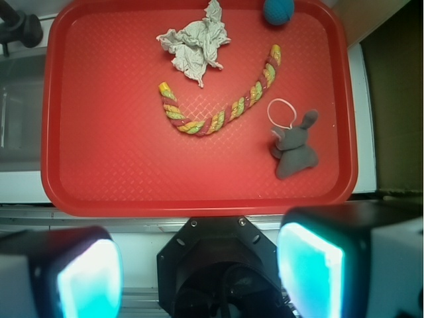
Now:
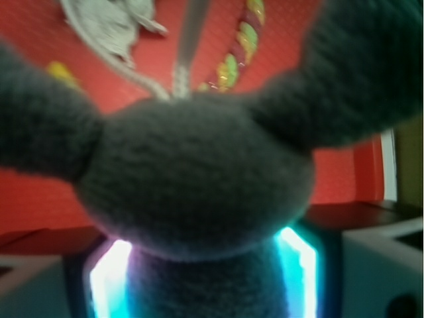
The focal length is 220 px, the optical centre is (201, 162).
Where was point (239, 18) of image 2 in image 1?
[265, 61]
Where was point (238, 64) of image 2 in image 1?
[263, 88]
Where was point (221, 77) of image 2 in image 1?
[252, 95]
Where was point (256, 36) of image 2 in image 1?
[274, 72]
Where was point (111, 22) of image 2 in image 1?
[193, 62]
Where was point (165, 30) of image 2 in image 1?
[222, 67]
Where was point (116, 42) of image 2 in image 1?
[195, 73]
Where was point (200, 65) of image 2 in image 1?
[240, 87]
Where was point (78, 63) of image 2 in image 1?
[173, 83]
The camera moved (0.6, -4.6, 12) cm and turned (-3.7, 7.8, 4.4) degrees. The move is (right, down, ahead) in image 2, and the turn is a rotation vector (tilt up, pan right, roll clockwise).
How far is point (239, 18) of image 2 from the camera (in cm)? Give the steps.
Match in image 1: (265, 61)
Lens distortion: too large to triangulate
Depth by eye: about 16.9 cm
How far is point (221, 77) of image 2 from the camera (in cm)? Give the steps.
Match in image 1: (252, 95)
Lens distortion: small
With the camera's turn undone = (252, 95) rotated by (3.7, -7.8, -4.4) degrees = (216, 78)
Parallax in x = 216 - 221 = -5 px, too small to triangulate
Depth by eye: about 15.4 cm
